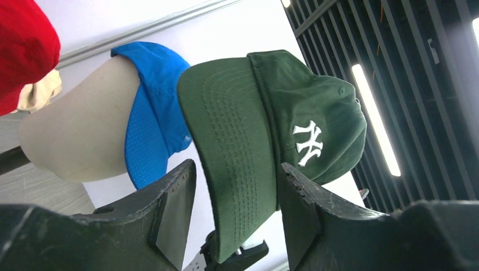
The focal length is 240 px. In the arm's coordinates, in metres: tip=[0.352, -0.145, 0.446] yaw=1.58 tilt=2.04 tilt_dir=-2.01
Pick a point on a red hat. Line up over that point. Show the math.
Red hat: pixel (29, 36)
Going straight down, the gripper lands at: (226, 171)
Gap right in the picture ~ -0.342 m
Gap up in the picture ~ 0.148 m
Picture right, in the arm's axes = (cos(yaw), sin(yaw)) = (cos(1.58), sin(1.58)) = (-0.009, 1.000)
Picture up, in the arm's axes = (-sin(yaw), cos(yaw)) = (-1.000, -0.009)
Move = gap right * picture right + gap up * picture up = -0.342 * (-0.009, 1.000) + 0.148 * (-1.000, -0.009) = (-0.145, -0.343) m
Target = tip + move = (0.352, -0.145) + (-0.145, -0.343) = (0.207, -0.488) m
Length of the move = sqrt((-0.145)**2 + (-0.343)**2) = 0.372 m
Lined up before the move (within 0.02 m)? 0.372 >= 0.02, so no
